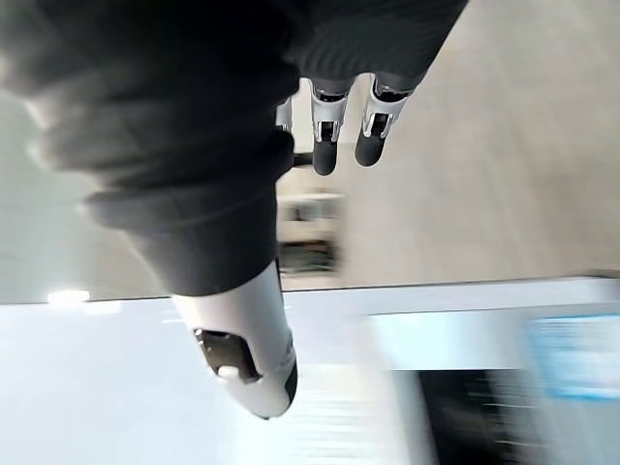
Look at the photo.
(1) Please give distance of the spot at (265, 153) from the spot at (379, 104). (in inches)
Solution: Approximately 4.4in.
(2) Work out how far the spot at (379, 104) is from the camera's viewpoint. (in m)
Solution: Roughly 0.150m.
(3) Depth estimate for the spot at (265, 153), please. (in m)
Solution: I'd estimate 0.064m.
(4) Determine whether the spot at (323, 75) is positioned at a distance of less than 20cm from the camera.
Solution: Yes.
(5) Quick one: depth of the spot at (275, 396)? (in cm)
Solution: Roughly 10.3cm.
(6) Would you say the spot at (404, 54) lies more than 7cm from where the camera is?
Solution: Yes.
